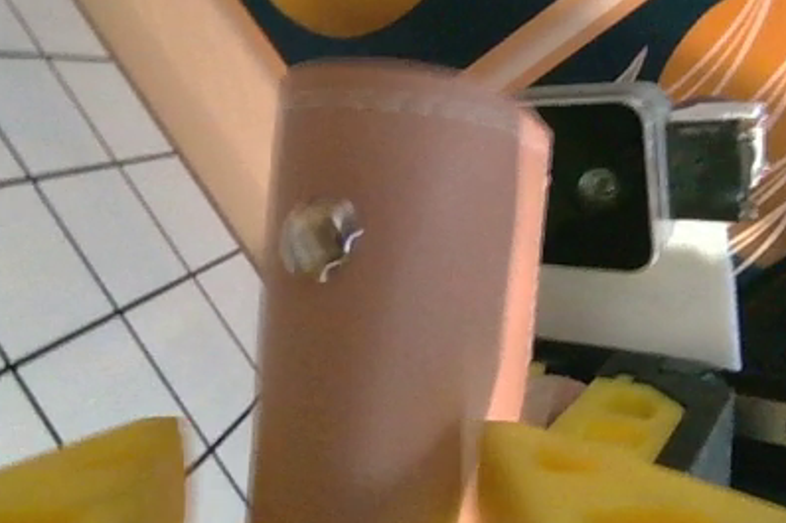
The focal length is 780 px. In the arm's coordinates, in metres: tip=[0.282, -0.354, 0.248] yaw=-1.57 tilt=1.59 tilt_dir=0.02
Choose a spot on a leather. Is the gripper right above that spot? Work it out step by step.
Leather: pixel (390, 358)
Going straight down, the gripper lands at: (282, 485)
Error right in the picture ~ -0.007 m, after correcting for the viewing angle (in raw pixels, the point is right of the landing spot)
Error up in the picture ~ -0.001 m
Picture right, in the arm's axes = (cos(yaw), sin(yaw)) = (cos(-1.57), sin(-1.57)) = (0.001, -1.000)
Picture up, in the arm's axes = (-sin(yaw), cos(yaw)) = (1.000, 0.001)
Move = error right * picture right + error up * picture up = -0.007 * (0.001, -1.000) + (-0.001) * (1.000, 0.001) = (-0.001, 0.007) m
New position = tip + move = (0.282, -0.354) + (-0.001, 0.007) = (0.281, -0.347) m
Distance to move = sqrt((-0.001)**2 + 0.007**2) = 0.007 m
Lined up (within 0.02 m)? 0.007 < 0.02, so yes
